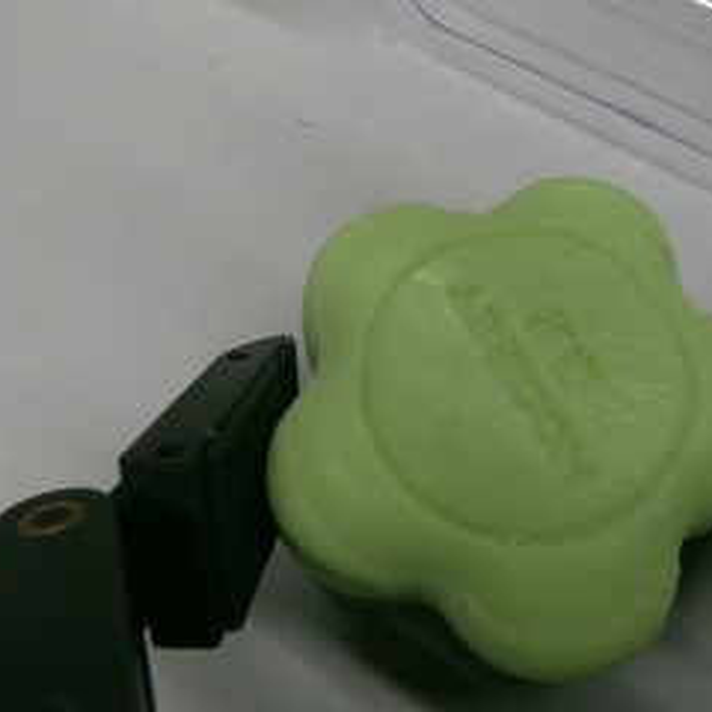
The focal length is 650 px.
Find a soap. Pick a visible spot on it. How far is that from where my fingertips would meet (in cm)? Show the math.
Where the fingertips would meet: at (506, 393), depth ≈ 11.2 cm
Soap: at (526, 431), depth ≈ 6.3 cm
Forward = object depth - fingertip depth = 6.3 - 11.2 = -4.9 cm
Right of the fingertips ≈ -0.2 cm
Down from the fingertips ≈ 0.1 cm
Distance = √(forward² + right² + down²) = √((-4.9)² + (-0.2)² + 0.1²) = 4.9 cm
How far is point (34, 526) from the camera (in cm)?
6.1
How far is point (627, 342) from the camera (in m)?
0.065
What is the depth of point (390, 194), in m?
0.124
